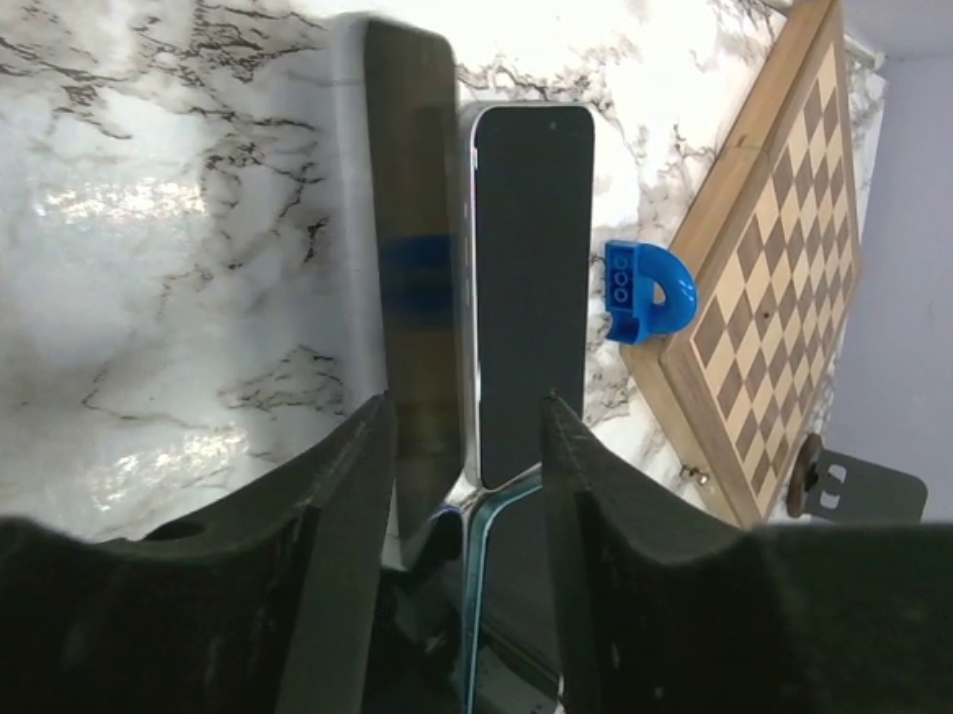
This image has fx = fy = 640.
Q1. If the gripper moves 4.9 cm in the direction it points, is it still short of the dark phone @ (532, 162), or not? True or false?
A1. true

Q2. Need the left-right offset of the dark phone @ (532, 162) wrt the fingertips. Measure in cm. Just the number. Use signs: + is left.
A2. -2.0

